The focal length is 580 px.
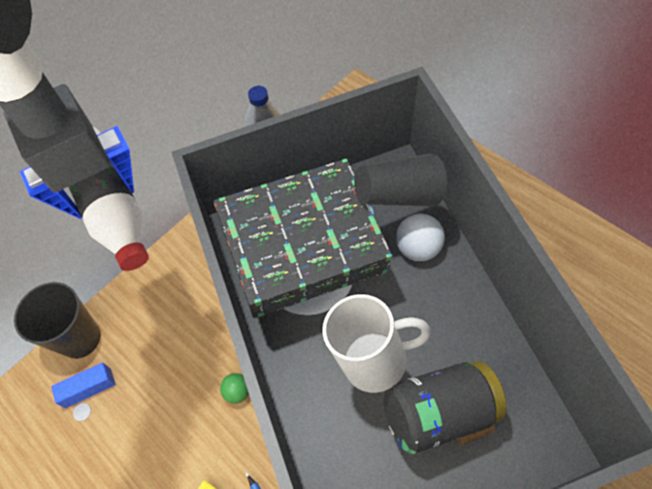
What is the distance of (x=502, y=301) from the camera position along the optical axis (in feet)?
2.876

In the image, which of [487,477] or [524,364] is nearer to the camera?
[487,477]

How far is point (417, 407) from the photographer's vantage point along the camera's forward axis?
677mm

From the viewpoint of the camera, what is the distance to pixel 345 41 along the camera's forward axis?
205.8 centimetres

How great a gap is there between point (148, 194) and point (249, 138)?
103.2 centimetres

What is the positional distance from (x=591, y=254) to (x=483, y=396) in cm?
34.9

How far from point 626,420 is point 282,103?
4.982 ft

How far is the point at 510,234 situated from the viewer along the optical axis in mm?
772

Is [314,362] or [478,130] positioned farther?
[478,130]

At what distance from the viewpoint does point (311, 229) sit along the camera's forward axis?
0.778 meters

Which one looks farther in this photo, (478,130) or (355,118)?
(478,130)

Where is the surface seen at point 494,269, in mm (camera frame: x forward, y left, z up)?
(865, -249, -36)

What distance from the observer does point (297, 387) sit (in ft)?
2.719

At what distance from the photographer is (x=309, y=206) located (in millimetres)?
793

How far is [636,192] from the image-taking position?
170.2 centimetres

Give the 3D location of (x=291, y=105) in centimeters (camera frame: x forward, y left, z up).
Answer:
(192.9, 11.6, 46.6)

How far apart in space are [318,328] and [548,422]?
0.341m
